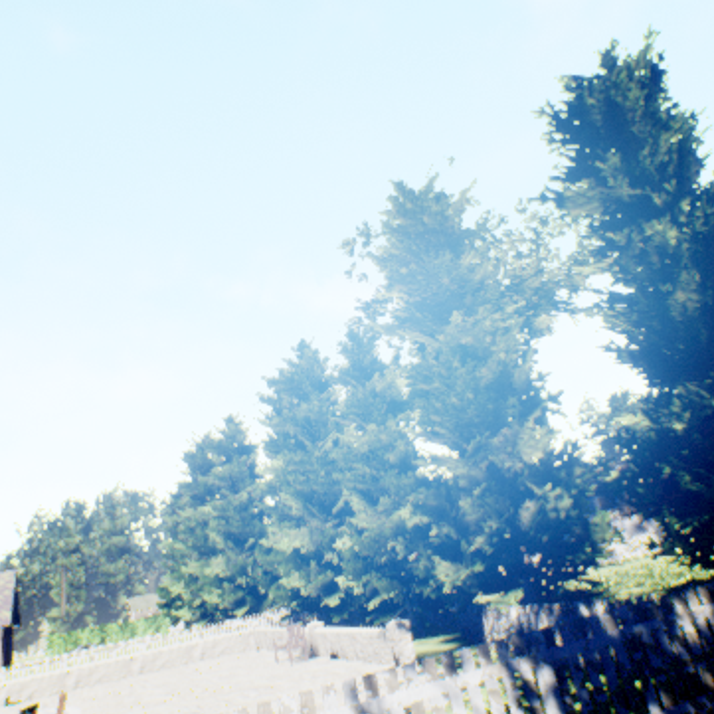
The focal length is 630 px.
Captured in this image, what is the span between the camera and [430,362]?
710 inches

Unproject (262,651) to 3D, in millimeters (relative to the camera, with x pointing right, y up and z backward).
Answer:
(-3932, -11899, -26504)

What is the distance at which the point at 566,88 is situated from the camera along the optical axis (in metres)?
14.8

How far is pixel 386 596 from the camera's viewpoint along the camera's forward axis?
2063 cm

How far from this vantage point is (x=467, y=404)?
17.6 metres

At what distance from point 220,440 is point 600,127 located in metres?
28.4

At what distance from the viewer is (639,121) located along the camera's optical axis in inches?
533

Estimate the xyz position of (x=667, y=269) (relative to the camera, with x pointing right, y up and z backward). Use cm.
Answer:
(551, 159, -1154)

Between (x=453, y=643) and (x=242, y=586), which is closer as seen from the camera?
(x=453, y=643)

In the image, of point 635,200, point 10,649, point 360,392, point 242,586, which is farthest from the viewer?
point 10,649

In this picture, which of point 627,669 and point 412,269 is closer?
point 627,669

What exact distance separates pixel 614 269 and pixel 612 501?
127ft

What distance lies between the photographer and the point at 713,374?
39.8 feet

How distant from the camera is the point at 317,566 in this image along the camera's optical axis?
2528 cm

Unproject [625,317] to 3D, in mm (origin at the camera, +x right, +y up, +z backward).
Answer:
(5357, 834, -12976)

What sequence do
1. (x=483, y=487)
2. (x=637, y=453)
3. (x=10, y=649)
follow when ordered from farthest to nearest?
(x=10, y=649) > (x=483, y=487) > (x=637, y=453)

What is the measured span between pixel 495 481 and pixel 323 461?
31.9 feet

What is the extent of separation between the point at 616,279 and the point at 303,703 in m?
10.1

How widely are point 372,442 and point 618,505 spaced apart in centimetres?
3216

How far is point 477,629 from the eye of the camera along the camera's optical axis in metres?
17.5

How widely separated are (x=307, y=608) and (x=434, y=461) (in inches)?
476

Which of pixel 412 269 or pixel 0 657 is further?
pixel 0 657

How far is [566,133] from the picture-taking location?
46.6 ft
